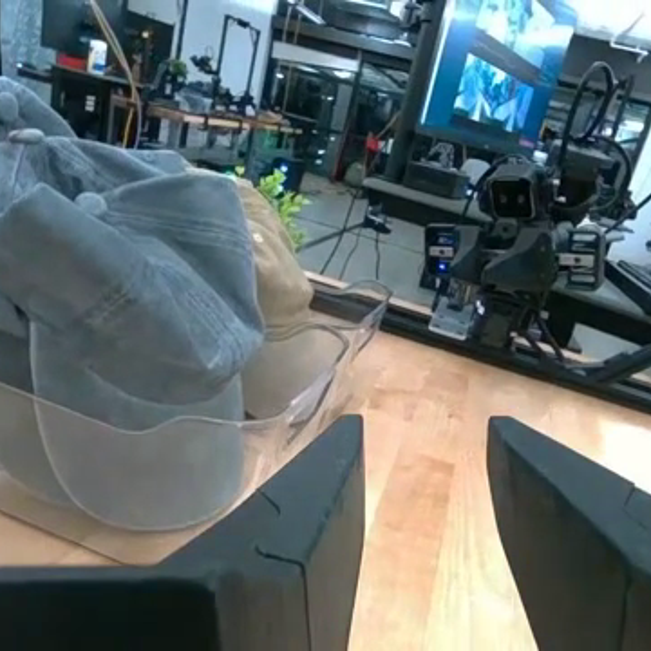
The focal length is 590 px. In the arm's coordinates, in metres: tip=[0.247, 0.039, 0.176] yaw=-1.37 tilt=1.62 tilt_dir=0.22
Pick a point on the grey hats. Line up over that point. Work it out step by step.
Grey hats: pixel (35, 235)
Going straight down, the gripper lands: below the image
Offset right in the image ≈ -0.147 m
Offset up in the image ≈ 0.141 m
Image right, in the arm's axes = (cos(yaw), sin(yaw)) = (cos(-1.37), sin(-1.37)) = (0.199, -0.980)
Image up, in the arm's axes = (-sin(yaw), cos(yaw)) = (0.980, 0.199)
Move = offset right × image right + offset up × image up = -0.147 × (0.199, -0.980) + 0.141 × (0.980, 0.199) = (0.109, 0.172) m
Target = tip + move = (0.247, 0.039) + (0.109, 0.172) = (0.356, 0.211) m
Distance to move = √(0.109² + 0.172²) = 0.204 m
Lined up to begin with (within 0.02 m)? 0.204 ≥ 0.02, so no
